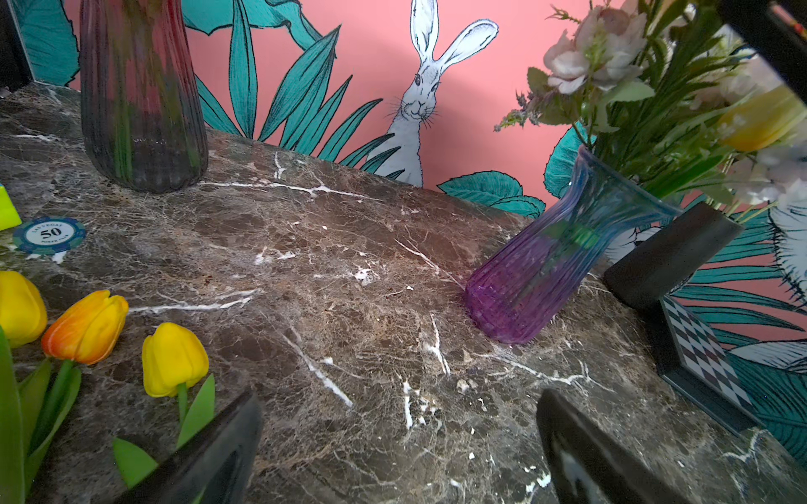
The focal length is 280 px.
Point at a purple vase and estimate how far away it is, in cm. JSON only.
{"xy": [519, 289], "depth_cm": 32.2}
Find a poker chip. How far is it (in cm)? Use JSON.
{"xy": [63, 240], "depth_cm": 23.6}
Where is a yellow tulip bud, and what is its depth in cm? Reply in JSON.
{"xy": [175, 355], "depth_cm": 18.7}
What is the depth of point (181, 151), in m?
0.302
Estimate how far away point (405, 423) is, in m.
0.249
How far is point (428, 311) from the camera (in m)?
0.353
